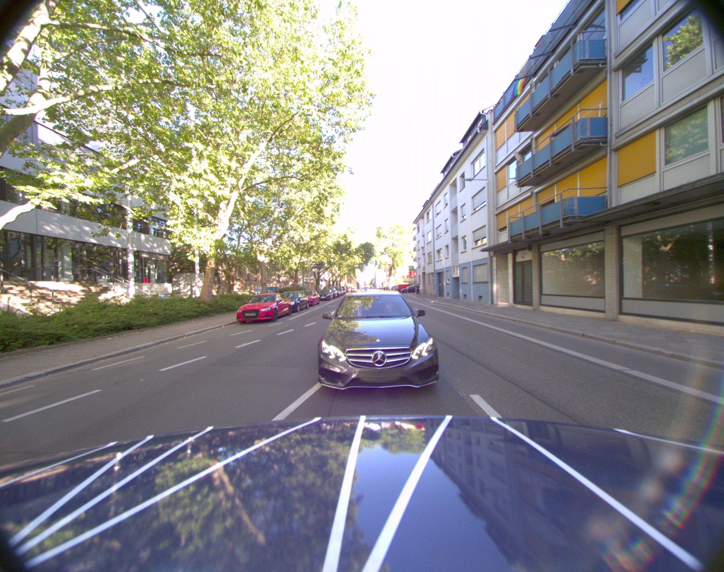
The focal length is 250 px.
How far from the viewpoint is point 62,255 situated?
62.2ft

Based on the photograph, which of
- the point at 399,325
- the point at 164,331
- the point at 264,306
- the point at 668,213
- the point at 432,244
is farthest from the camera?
the point at 432,244

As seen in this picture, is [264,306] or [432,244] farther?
[432,244]

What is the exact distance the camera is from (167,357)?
697 centimetres

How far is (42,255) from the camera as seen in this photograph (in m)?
17.8

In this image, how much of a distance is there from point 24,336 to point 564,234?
710 inches

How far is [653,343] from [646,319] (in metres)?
2.22

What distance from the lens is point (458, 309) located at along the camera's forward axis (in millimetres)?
17748

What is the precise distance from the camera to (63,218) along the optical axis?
18.1 meters

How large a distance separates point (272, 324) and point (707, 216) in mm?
14884

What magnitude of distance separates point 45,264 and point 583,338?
29.9m

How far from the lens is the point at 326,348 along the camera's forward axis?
3.73 metres

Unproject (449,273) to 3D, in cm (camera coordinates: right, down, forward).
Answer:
(926, -171, 2736)

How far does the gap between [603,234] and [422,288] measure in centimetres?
3123

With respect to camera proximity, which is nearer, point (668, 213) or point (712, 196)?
point (712, 196)

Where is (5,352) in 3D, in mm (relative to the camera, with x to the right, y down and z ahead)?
(-8755, 1551, 6224)

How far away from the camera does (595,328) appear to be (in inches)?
340

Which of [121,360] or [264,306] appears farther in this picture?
[264,306]

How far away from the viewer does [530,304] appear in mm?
13656

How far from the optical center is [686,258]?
12.7 meters

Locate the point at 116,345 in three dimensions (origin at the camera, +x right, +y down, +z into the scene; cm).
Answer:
(-779, 180, 802)

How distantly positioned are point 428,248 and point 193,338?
31.4 m

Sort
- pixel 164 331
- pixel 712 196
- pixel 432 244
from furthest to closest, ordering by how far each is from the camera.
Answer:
pixel 432 244
pixel 164 331
pixel 712 196
